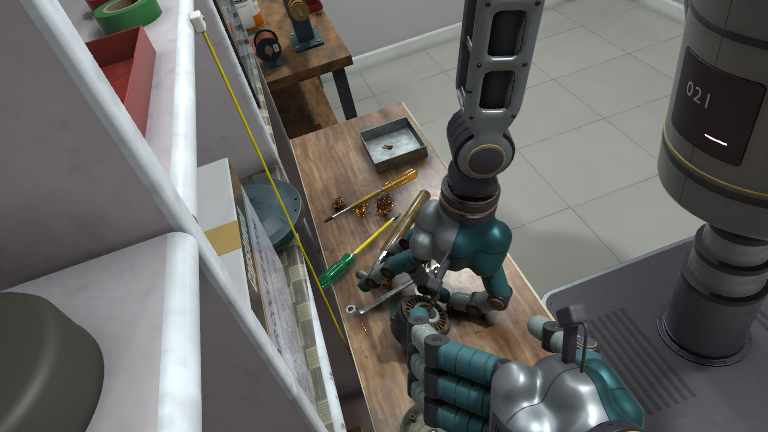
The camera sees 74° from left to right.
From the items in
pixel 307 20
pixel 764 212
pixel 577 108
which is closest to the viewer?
pixel 764 212

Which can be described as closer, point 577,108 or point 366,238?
point 366,238

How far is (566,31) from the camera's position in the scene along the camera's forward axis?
3.101 meters

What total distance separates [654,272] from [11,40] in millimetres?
1532

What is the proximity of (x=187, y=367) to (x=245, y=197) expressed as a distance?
47.0 centimetres

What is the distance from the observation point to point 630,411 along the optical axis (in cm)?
47.7

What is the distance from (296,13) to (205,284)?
4.724 feet

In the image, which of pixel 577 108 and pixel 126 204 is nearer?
pixel 126 204

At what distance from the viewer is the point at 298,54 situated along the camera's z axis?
5.531ft

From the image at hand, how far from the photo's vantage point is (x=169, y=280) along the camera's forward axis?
0.232m

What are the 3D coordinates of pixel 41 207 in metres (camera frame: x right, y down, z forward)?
(-0.155, -0.004, 0.230)

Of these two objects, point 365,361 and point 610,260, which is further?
point 610,260

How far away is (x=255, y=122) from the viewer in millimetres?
905

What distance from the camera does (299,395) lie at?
386 millimetres

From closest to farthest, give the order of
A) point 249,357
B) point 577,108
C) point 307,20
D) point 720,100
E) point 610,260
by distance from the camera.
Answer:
1. point 249,357
2. point 720,100
3. point 307,20
4. point 610,260
5. point 577,108

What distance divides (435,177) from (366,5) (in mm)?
2202

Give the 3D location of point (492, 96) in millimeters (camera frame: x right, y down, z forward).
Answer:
(125, -138, 585)

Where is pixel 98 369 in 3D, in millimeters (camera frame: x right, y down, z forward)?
(-111, 60, 197)

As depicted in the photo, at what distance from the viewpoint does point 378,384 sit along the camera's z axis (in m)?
0.825

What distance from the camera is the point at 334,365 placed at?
4.675ft

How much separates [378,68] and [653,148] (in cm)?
172.5

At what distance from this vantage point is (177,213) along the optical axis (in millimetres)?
253

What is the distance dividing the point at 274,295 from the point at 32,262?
1.157 feet
